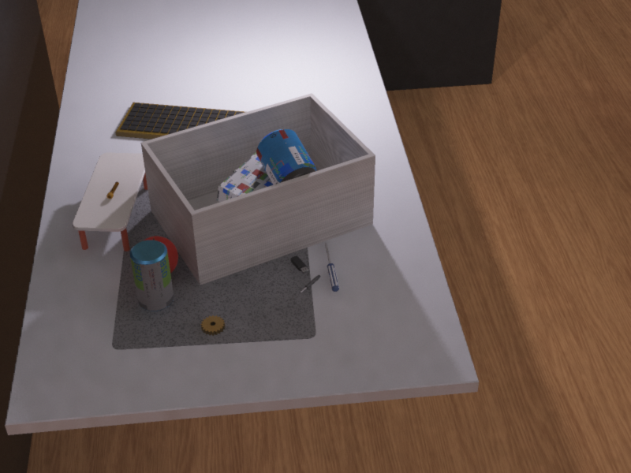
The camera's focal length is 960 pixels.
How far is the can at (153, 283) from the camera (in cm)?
179.7
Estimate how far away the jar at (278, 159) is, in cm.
183.3
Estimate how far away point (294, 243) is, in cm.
188.1
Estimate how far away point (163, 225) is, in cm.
193.9
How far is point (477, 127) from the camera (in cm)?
331.0
